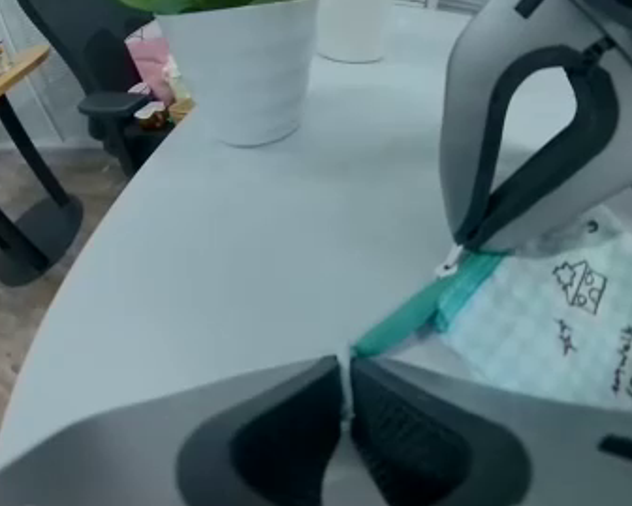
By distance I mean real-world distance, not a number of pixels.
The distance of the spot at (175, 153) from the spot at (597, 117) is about 0.25 metres.
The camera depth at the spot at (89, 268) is 0.14 metres.
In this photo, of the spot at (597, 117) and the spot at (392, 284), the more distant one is the spot at (392, 284).
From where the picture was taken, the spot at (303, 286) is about 0.14 metres away.
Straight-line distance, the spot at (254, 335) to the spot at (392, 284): 0.07 metres.
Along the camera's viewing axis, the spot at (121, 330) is 0.12 metres out.
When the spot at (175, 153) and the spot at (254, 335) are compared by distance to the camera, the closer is the spot at (254, 335).
